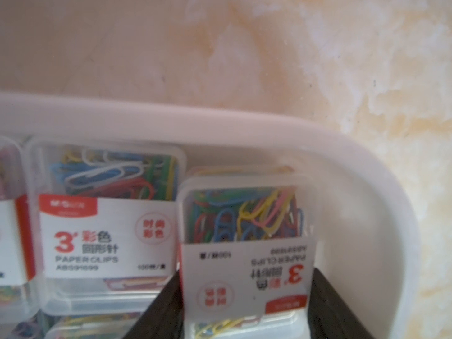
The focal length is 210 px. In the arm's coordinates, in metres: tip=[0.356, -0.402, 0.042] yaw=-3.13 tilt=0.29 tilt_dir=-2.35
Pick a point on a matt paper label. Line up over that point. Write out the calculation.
Matt paper label: at (245, 267)
Going straight down, the gripper lands at: (246, 279)
Error right in the image ≈ -0.003 m
Error up in the image ≈ 0.019 m
Image right, in the arm's axes = (cos(yaw), sin(yaw)) = (cos(-3.13), sin(-3.13)) = (-1.000, -0.012)
Image up, in the arm's axes = (-sin(yaw), cos(yaw)) = (0.012, -1.000)
Move = error right × image right + error up × image up = -0.003 × (-1.000, -0.012) + 0.019 × (0.012, -1.000) = (0.003, -0.019) m
Goal = tip + move = (0.356, -0.402) + (0.003, -0.019) = (0.359, -0.421) m
Length of the move = √(0.003² + (-0.019)²) = 0.019 m
Lined up to begin with (within 0.02 m)? 0.019 < 0.02, so yes
